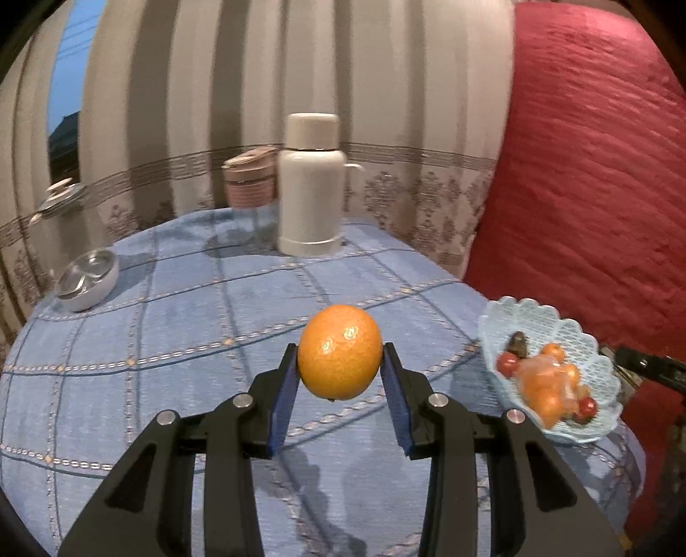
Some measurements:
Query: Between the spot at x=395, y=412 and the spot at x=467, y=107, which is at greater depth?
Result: spot at x=467, y=107
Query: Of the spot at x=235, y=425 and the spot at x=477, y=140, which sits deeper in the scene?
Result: spot at x=477, y=140
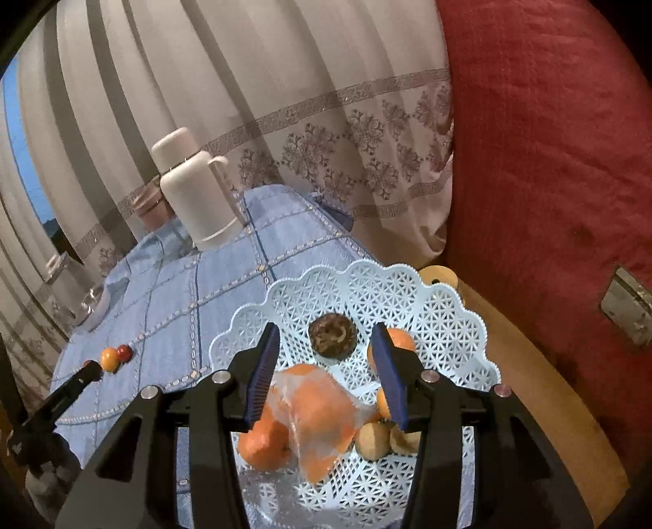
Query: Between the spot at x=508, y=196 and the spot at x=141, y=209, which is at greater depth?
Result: spot at x=508, y=196
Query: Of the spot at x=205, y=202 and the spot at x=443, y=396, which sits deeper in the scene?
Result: spot at x=205, y=202
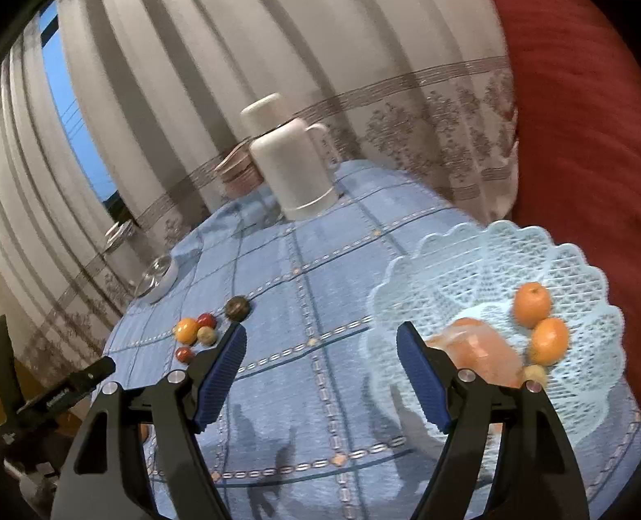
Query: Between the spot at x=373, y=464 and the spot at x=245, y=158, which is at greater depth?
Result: spot at x=245, y=158
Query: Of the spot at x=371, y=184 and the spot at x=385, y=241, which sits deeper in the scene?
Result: spot at x=371, y=184
